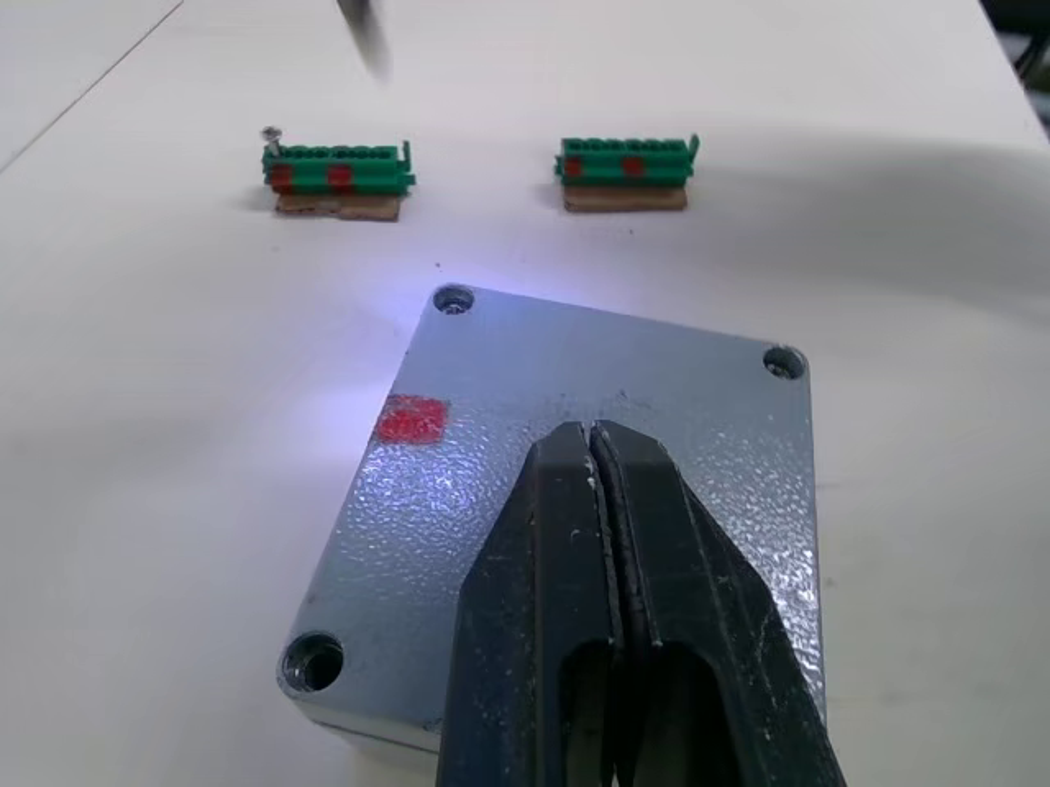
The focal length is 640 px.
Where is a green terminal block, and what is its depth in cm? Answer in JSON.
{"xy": [588, 163], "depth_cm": 21.0}
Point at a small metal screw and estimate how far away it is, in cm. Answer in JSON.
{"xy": [274, 143], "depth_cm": 19.7}
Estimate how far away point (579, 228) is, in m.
0.211
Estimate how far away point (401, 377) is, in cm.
11.4
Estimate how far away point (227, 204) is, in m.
0.209
